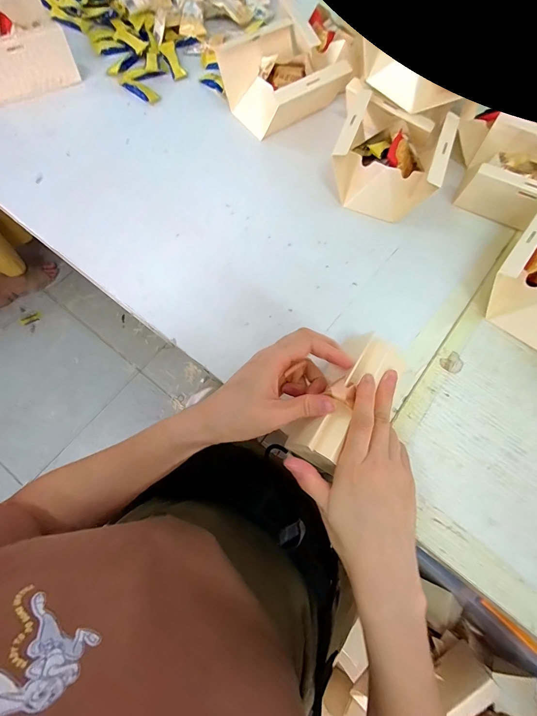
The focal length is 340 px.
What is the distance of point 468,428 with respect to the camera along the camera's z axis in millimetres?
362

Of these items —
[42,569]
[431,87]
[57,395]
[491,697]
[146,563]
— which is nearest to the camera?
[42,569]

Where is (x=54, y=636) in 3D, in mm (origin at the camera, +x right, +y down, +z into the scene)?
(-123, 160, 194)

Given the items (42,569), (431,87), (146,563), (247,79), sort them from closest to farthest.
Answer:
1. (42,569)
2. (146,563)
3. (431,87)
4. (247,79)

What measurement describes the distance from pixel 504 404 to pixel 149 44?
2.344 feet

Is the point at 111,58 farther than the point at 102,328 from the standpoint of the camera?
No

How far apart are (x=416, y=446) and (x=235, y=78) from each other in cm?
54.8

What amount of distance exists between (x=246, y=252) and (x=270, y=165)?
15.1 cm

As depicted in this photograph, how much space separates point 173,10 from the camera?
54.0 cm

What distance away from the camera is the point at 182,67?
0.524m

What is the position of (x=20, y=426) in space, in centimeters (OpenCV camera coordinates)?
(-76.0, 20.8, 103.4)

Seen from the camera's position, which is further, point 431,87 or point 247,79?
point 247,79

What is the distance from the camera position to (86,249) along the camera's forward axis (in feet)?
1.350

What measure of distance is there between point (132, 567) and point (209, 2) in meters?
0.791

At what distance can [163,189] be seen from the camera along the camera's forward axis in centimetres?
44.7

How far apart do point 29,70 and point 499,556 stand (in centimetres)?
80.1

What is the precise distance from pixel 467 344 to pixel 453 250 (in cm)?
13.2

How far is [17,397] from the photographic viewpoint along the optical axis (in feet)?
3.439

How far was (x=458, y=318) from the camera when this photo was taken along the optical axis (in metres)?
0.405

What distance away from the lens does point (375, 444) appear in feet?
0.932

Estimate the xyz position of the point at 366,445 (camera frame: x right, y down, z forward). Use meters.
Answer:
(0.081, 0.072, 0.278)

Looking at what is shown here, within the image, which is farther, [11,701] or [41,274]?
[41,274]

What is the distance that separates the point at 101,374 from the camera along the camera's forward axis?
1.125 m
